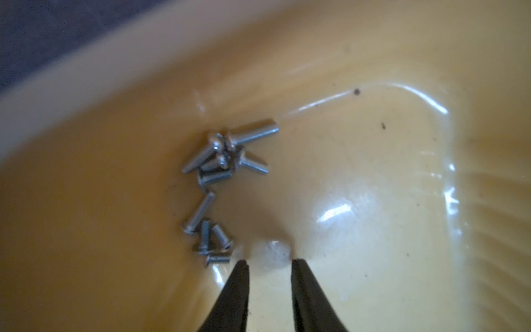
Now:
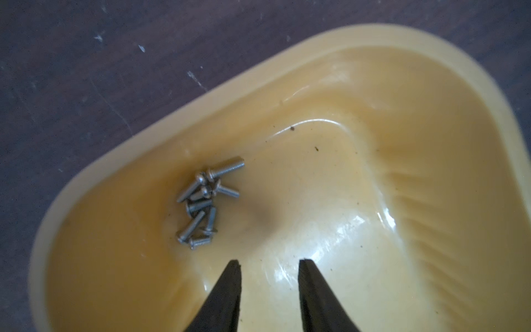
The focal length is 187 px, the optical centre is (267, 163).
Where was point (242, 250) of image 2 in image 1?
[262, 239]
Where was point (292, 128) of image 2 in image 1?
[357, 91]
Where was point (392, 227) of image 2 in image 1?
[453, 239]
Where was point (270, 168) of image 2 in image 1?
[316, 143]
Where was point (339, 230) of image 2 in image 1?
[386, 233]
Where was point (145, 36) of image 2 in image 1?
out of view
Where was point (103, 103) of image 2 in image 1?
[87, 11]
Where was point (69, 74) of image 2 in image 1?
out of view
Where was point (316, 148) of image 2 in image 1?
[382, 125]
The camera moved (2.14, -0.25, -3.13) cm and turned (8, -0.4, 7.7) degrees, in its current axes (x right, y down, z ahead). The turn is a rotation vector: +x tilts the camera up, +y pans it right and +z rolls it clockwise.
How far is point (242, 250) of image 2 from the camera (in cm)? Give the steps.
Same point in image 1: (262, 239)
Lens distortion: small, but non-square pixels can throw off triangulation
Depth ≈ 12.7 cm
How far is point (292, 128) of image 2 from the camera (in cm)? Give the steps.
Same point in image 1: (357, 91)
Lens distortion: small
Corrected for the turn = (357, 91) rotated by (-8, 0.4, -7.7) degrees = (346, 109)
Shift in x = 346 - 292 = 54 px
Pixels from centre = 346 - 267 = 79 px
Depth = (focal length × move right - pixels from centre × move ahead) / shift = (187 × 2.14 - 79 × (-3.13)) / 54 = (400.18 - (-247.27)) / 54 = 647.45 / 54 = 12.0 cm
